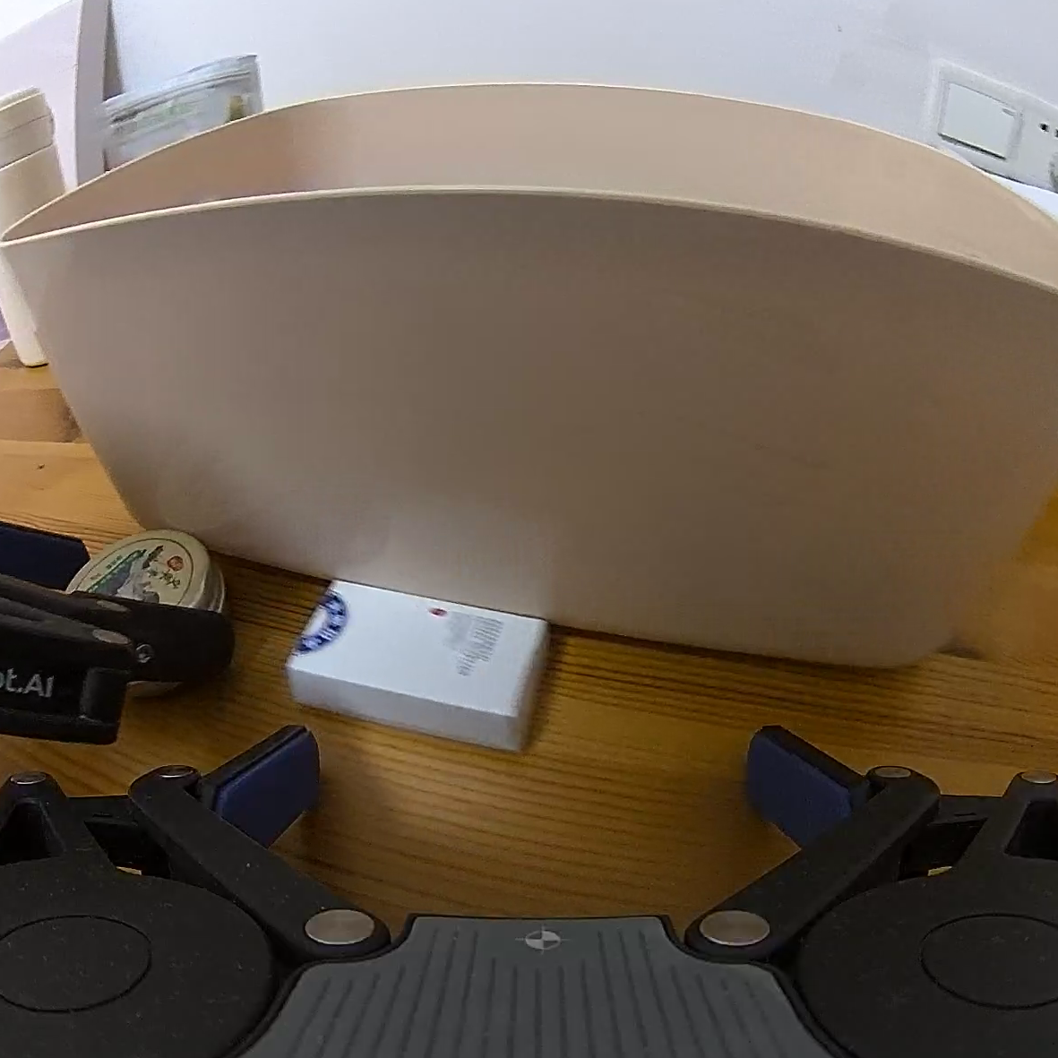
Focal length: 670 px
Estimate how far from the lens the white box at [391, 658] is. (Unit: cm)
About 15.3 cm.
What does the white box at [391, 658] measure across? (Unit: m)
0.032 m or so.
